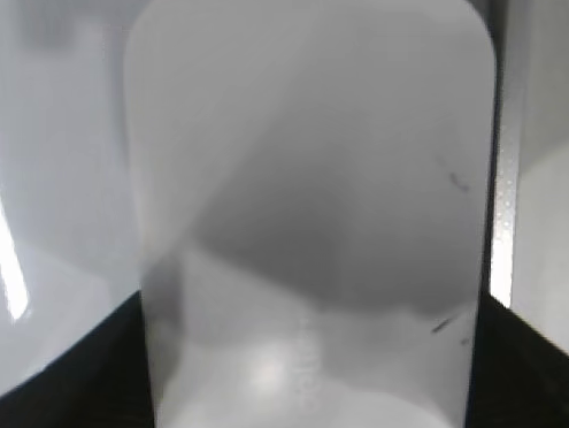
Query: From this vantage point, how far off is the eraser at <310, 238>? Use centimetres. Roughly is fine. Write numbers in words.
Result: Ten centimetres.
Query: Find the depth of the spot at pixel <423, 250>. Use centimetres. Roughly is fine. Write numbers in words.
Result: Ten centimetres.
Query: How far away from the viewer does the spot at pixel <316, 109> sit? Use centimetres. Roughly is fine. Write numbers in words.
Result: Nine centimetres.
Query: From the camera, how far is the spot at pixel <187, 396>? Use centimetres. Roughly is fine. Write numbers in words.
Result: Eleven centimetres.
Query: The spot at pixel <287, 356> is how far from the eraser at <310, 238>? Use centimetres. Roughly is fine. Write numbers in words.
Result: Two centimetres.
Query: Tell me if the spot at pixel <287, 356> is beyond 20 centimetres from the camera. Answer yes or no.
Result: No.
